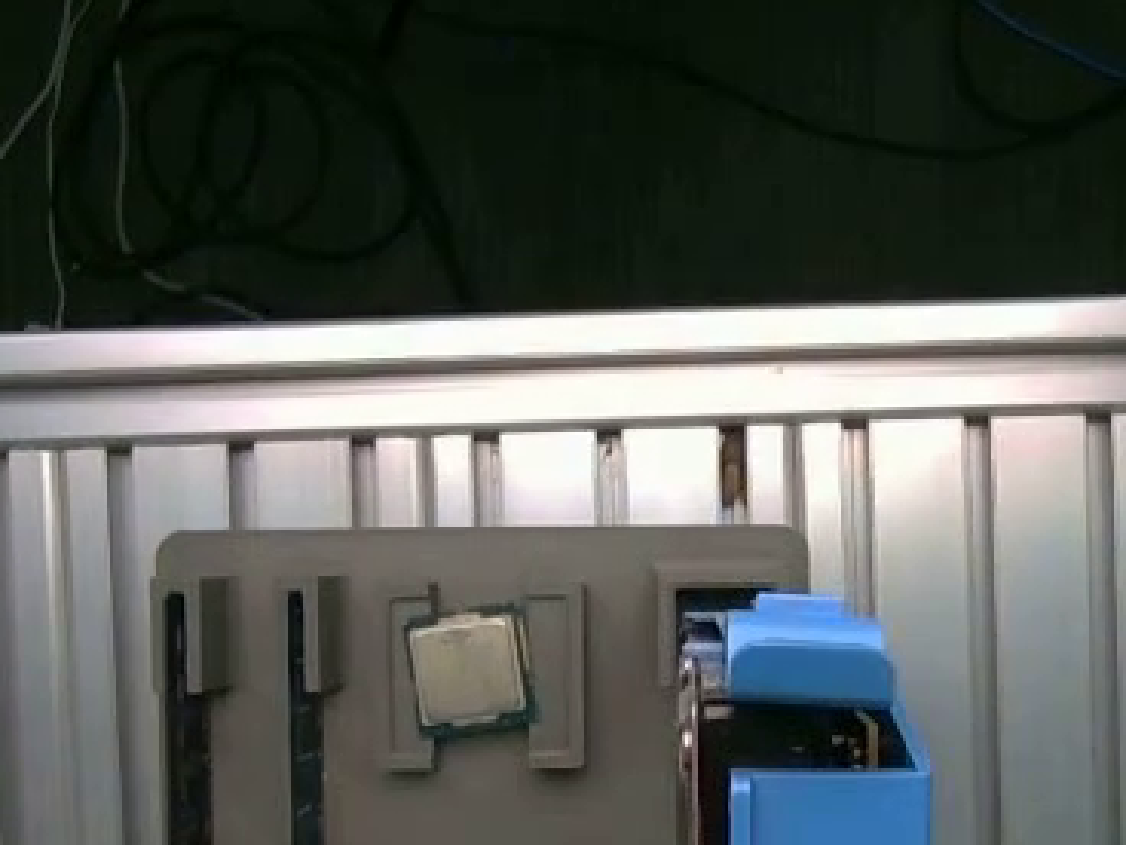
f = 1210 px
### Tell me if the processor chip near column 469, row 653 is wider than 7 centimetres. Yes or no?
No

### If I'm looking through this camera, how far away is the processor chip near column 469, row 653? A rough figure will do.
37 centimetres

